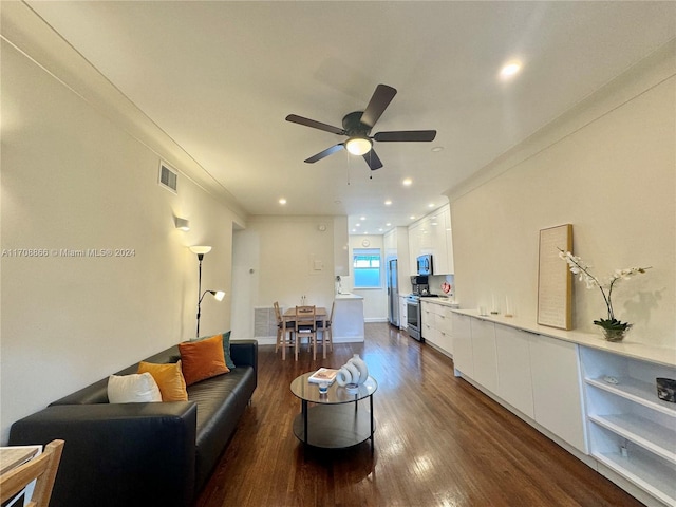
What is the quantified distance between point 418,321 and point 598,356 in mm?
4035

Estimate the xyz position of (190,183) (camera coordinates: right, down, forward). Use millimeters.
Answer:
(-1869, -891, 3516)

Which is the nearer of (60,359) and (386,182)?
(60,359)

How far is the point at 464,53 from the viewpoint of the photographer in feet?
5.69

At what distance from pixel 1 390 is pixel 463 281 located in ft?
15.7

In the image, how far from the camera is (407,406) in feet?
9.91

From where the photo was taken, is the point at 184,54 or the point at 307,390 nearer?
the point at 184,54

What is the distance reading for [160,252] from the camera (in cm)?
279

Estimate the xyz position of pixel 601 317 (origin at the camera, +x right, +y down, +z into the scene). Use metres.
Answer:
(2.10, 0.51, 2.21)

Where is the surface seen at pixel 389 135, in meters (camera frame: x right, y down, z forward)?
(0.39, -0.90, 2.12)

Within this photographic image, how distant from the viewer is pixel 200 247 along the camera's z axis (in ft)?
11.1

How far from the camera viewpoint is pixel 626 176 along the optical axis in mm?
2027

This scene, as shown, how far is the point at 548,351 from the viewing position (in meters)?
2.29

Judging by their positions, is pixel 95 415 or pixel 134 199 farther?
pixel 134 199

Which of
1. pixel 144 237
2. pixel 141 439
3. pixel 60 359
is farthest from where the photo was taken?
pixel 144 237

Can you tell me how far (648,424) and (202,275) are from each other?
448cm

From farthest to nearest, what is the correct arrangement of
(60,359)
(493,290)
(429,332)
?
(429,332) → (493,290) → (60,359)

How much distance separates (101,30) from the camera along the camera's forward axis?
5.04 feet

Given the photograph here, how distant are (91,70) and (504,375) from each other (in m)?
4.24

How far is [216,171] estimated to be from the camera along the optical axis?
3.58m

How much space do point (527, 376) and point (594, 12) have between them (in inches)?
104

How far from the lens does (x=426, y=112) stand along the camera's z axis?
7.78 ft

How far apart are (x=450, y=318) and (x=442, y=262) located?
3.95 ft
